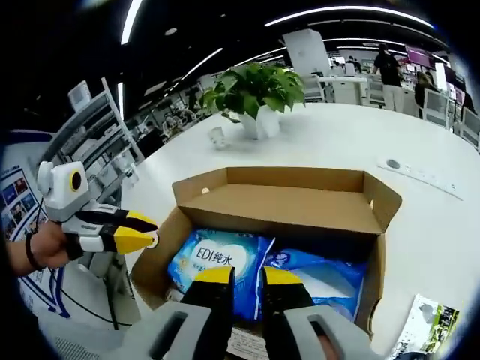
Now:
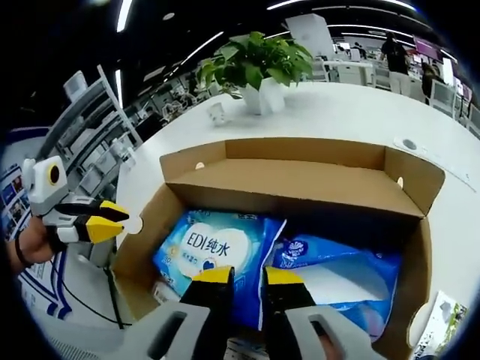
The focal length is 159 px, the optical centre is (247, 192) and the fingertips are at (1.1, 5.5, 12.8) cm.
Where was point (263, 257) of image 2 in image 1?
[258, 266]
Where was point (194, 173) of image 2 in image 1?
[201, 198]
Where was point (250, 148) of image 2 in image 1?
[249, 175]
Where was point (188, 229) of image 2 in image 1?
[197, 245]
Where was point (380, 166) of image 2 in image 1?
[360, 189]
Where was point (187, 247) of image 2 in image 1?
[197, 259]
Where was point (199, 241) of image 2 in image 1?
[206, 254]
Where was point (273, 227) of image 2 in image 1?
[265, 243]
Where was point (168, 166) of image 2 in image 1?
[179, 192]
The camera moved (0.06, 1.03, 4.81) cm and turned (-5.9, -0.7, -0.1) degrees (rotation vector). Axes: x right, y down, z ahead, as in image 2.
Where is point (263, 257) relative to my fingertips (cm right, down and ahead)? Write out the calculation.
Same point in image 1: (258, 266)
Lens distortion: too large to triangulate
Depth ≈ 12.0 cm
Right of the camera ≈ 1.3 cm
Down from the camera ≈ 5.2 cm
From the fingertips = (right, down, depth) - fingertips = (1.3, 5.2, 12.0) - (1.1, 5.5, 12.8) = (0.2, -0.3, -0.8) cm
Between the fingers? yes
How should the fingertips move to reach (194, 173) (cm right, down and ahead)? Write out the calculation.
Same point in image 1: (201, 198)
Lens distortion: small
Corrected for the turn = (201, 198) rotated by (5.9, 0.7, 0.1) degrees = (203, 182)
Parallax in x = 203 - 194 = 9 px, too small to triangulate
Depth ≈ 22.8 cm
Right of the camera ≈ -7.9 cm
Down from the camera ≈ -2.9 cm
From the fingertips = (right, down, depth) - fingertips = (-7.9, -2.9, 22.8) - (1.1, 5.5, 12.8) = (-9.0, -8.4, 10.0) cm
Between the fingers? no
